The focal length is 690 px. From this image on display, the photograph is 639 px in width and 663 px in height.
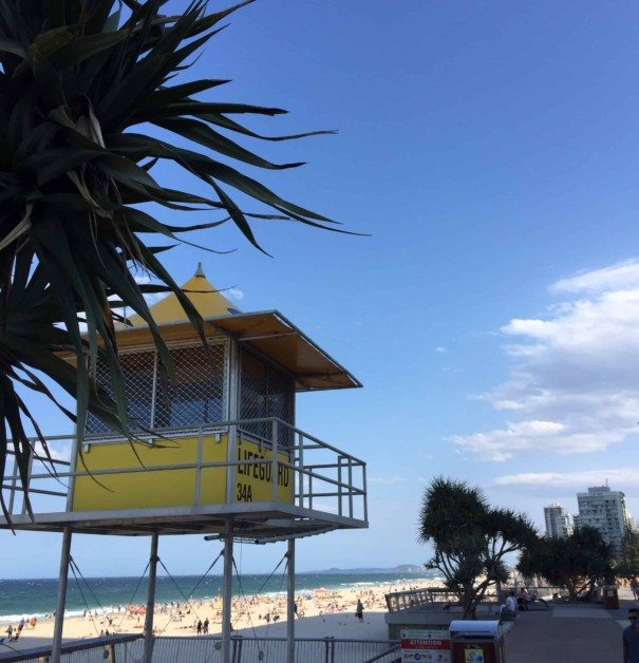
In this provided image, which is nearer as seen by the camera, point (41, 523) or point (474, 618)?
point (41, 523)

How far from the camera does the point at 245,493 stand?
34.9 feet

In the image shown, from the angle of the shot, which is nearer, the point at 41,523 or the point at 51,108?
the point at 51,108

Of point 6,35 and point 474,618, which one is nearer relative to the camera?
point 6,35

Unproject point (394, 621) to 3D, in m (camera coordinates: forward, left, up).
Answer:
(26.66, -2.89, -11.18)

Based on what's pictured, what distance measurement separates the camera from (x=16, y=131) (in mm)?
3996

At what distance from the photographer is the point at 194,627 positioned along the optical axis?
54844mm

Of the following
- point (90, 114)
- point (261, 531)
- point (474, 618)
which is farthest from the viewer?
point (474, 618)

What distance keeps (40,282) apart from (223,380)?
6480 mm

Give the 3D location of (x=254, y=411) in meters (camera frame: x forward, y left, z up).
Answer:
(12.09, 1.14, -1.39)

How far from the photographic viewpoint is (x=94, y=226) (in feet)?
13.3

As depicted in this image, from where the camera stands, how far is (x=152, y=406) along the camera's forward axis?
11.4 meters

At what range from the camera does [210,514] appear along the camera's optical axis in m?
9.81

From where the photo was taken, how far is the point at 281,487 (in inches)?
486

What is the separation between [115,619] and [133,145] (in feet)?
261

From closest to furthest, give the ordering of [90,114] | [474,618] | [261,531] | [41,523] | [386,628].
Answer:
[90,114] → [41,523] → [261,531] → [474,618] → [386,628]

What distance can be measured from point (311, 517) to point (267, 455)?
5.30 ft

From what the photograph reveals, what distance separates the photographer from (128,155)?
4.54m

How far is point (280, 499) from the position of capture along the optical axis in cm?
1233

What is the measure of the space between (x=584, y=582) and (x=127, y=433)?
140ft

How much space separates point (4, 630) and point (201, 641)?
49.6 metres

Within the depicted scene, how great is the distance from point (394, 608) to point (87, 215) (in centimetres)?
2807

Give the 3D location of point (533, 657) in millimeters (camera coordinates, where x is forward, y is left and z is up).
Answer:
(16891, -5237, -7958)
